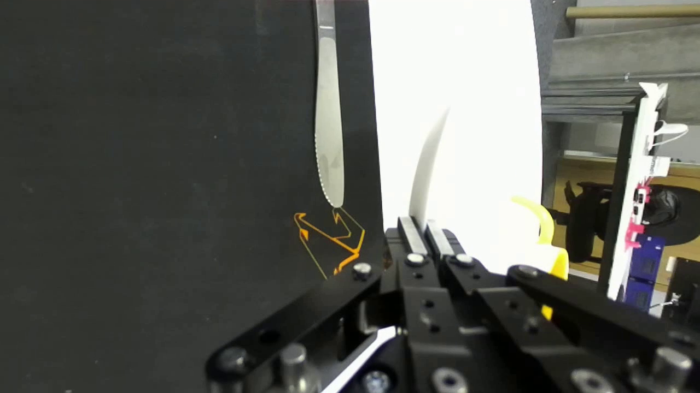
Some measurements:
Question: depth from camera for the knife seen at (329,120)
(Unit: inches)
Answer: The distance between the lens and the knife seen at (329,120) is 8.4 in.

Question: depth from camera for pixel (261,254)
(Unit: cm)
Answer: Along the camera's viewing axis, pixel (261,254) is 19.4 cm out.

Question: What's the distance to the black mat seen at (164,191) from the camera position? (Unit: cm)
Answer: The camera sees the black mat seen at (164,191) at a depth of 15.2 cm.

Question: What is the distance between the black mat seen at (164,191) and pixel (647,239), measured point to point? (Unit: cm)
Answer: The Euclidean distance from the black mat seen at (164,191) to pixel (647,239) measures 266.1 cm.

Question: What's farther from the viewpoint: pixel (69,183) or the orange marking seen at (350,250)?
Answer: Between pixel (69,183) and the orange marking seen at (350,250), the object deeper in the scene is the orange marking seen at (350,250).

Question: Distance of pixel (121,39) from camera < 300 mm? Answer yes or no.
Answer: Yes

